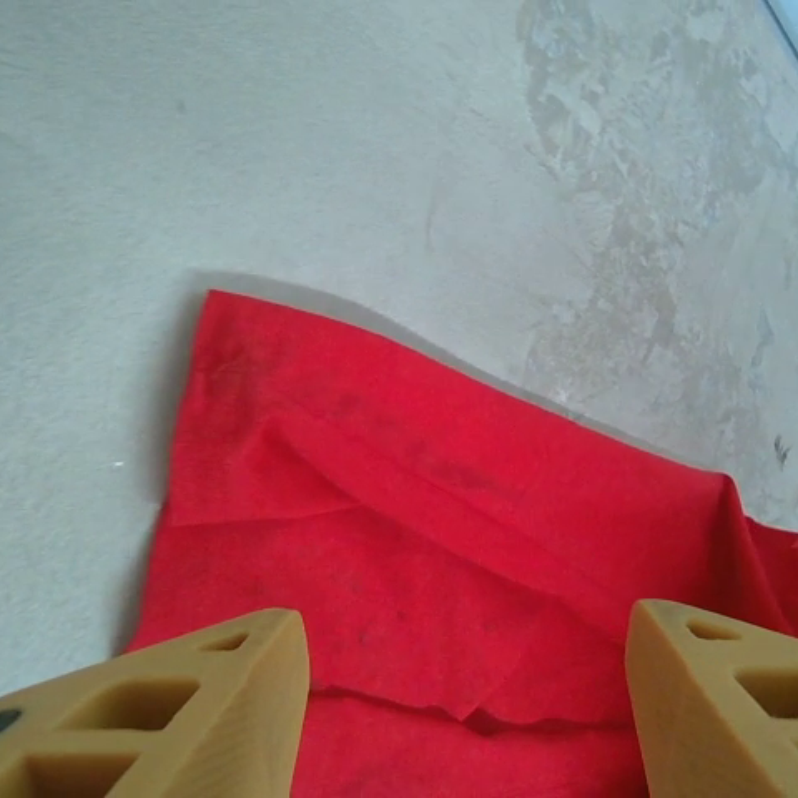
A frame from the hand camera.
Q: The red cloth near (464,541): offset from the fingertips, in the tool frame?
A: right: 0.002 meters, down: 0.073 meters, forward: 0.111 meters
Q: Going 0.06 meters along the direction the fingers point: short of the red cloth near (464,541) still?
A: yes
